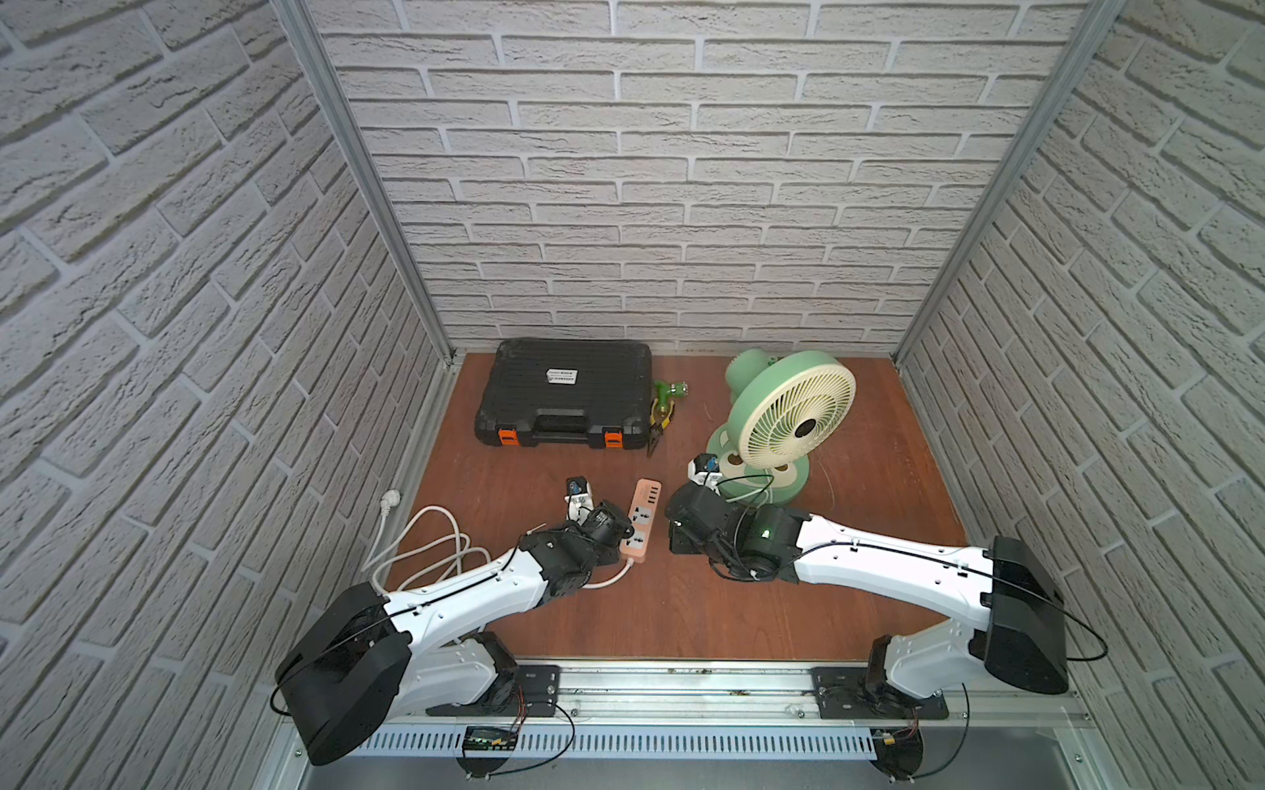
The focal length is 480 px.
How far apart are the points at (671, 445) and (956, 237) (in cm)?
74.8
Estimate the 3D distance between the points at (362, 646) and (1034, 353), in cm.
108.4
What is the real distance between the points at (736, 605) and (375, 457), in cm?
75.9
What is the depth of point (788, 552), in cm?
52.4
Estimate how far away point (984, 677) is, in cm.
51.0
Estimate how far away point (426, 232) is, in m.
1.012
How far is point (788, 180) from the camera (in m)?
0.921
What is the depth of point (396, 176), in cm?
90.6
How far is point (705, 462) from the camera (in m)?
0.713
